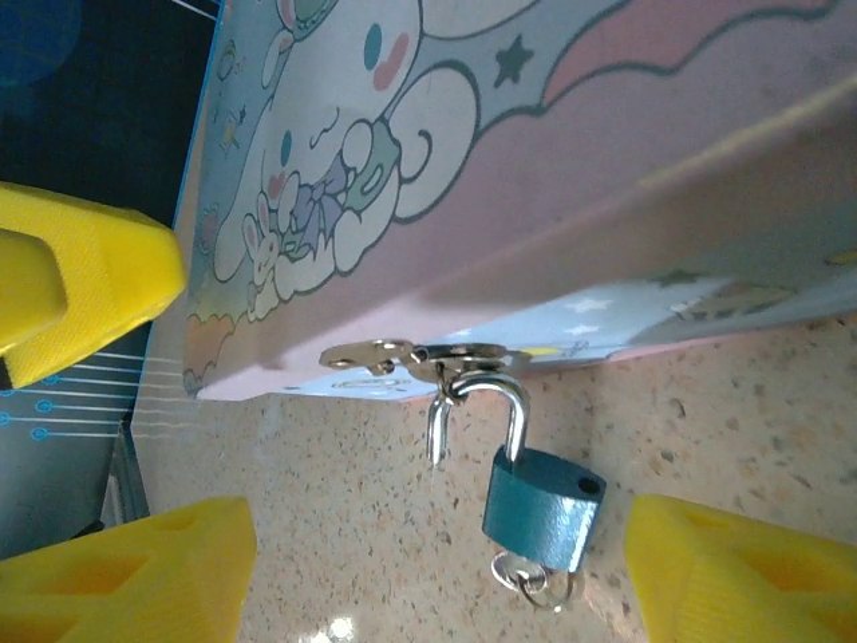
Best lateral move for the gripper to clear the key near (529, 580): left.
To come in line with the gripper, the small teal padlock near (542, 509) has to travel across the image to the left.
